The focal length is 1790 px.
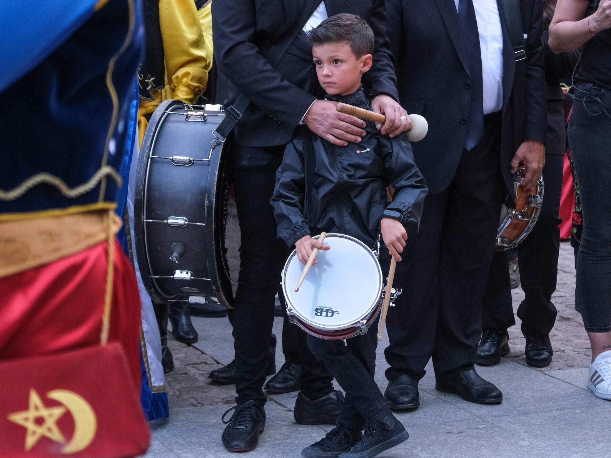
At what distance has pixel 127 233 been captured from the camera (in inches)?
264

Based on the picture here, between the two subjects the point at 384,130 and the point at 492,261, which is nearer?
the point at 384,130

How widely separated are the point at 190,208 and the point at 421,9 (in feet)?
5.25

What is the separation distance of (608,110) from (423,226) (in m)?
0.94

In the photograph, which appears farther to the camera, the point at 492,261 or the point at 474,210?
the point at 492,261

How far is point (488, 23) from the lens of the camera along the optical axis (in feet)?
25.2

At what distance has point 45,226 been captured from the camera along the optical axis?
2.59m

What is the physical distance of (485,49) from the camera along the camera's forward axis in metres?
7.67

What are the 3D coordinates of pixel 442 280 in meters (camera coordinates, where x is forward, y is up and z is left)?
(8.07, -0.23, -0.62)

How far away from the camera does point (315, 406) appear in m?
7.11

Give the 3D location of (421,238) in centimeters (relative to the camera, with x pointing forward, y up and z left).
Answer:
(783, -4, -51)

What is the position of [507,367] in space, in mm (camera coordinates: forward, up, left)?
(8881, -686, -1002)

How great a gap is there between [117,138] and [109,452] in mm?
623

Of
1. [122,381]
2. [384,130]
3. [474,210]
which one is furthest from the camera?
[474,210]

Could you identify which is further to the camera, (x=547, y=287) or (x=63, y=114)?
(x=547, y=287)

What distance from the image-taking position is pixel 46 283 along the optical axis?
8.37 ft

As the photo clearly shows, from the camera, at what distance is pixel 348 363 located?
619cm

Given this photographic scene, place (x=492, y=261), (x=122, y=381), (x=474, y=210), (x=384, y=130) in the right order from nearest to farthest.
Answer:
(x=122, y=381) → (x=384, y=130) → (x=474, y=210) → (x=492, y=261)

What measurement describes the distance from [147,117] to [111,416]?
21.3 feet

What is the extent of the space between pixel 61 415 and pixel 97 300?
30 cm

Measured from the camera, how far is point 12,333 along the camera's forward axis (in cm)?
250

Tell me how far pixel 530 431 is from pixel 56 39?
482 centimetres

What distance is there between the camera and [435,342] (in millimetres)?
8120
